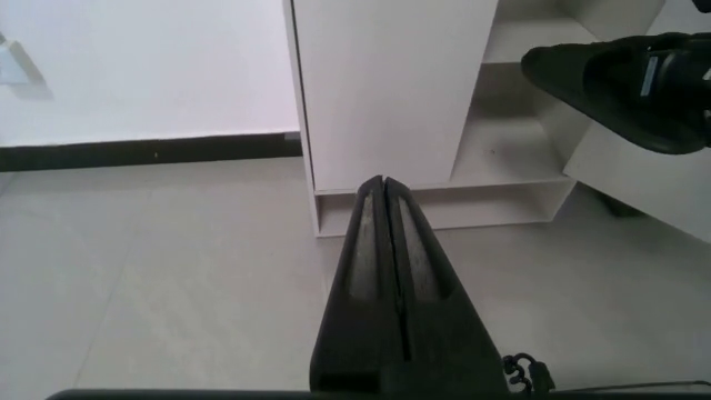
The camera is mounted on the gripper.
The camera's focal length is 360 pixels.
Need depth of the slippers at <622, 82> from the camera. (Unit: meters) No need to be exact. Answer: It's 0.26 meters away.
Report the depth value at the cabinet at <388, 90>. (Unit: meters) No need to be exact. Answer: About 0.36 meters.
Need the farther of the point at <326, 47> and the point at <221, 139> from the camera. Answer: It would be the point at <221, 139>.
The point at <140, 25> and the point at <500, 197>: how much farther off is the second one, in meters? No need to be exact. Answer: 0.10 meters.
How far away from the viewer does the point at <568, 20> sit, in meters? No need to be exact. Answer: 0.45 meters from the camera.
